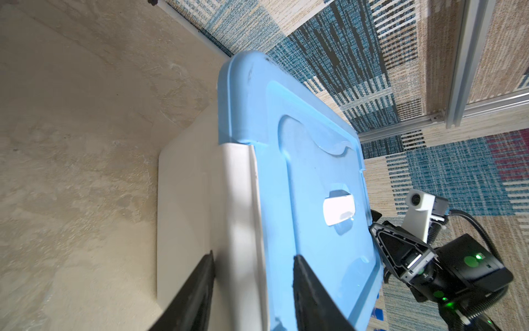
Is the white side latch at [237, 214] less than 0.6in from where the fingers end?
No
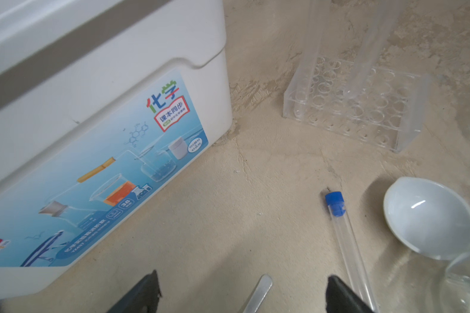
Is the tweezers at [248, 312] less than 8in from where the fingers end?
Yes
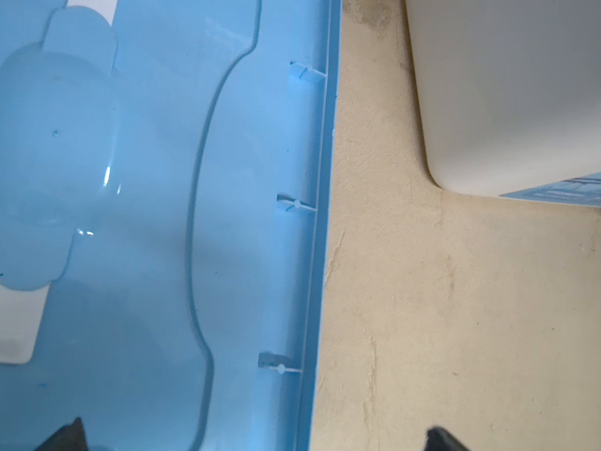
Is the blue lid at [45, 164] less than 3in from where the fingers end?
No
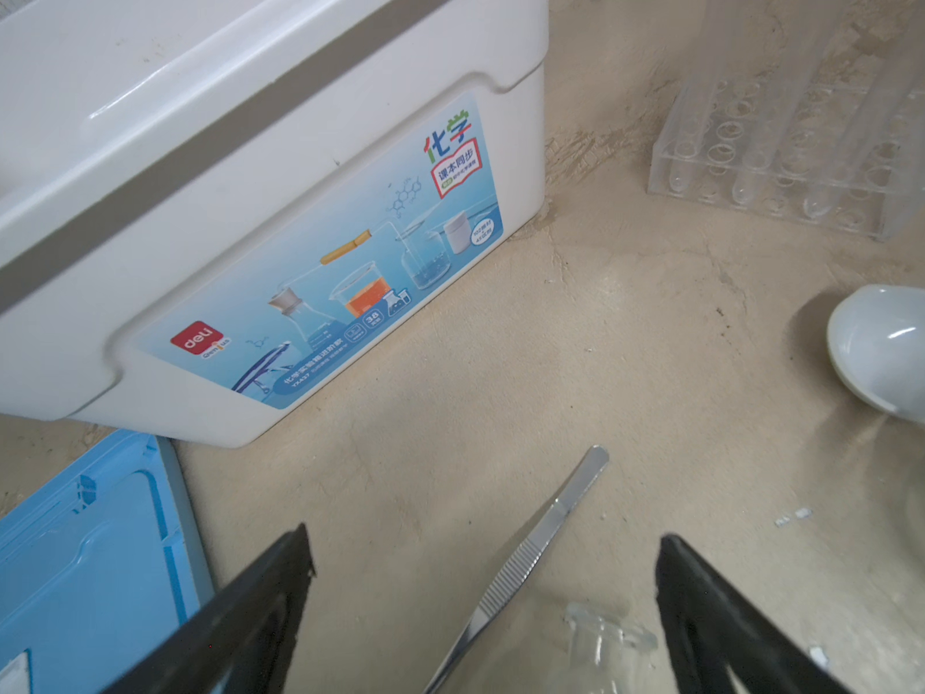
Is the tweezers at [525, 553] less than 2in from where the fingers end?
No
